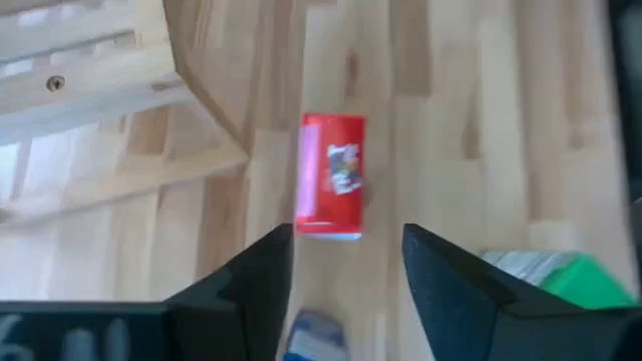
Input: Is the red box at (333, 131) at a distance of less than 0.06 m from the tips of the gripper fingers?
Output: No
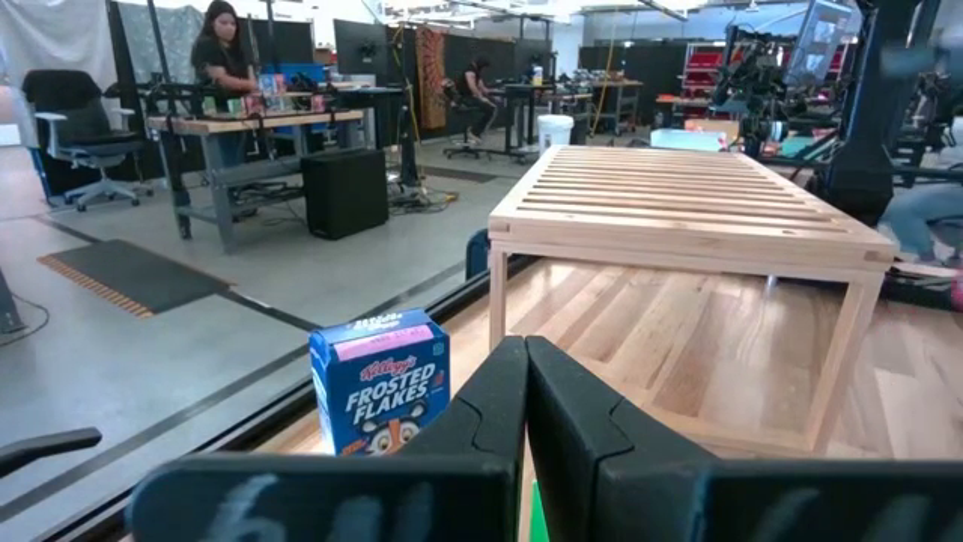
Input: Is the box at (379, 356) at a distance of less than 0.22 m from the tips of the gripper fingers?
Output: Yes
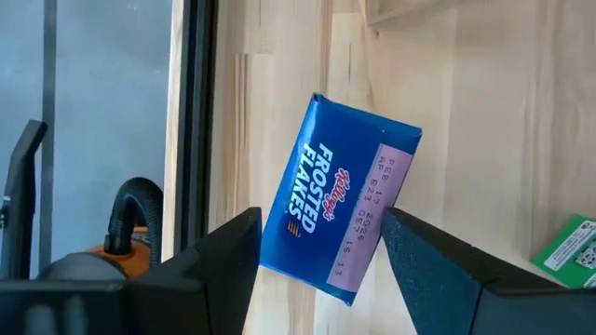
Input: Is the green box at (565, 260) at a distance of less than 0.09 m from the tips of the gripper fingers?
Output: No
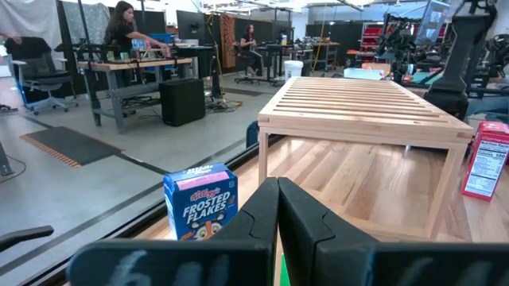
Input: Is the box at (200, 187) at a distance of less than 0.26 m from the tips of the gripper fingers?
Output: Yes
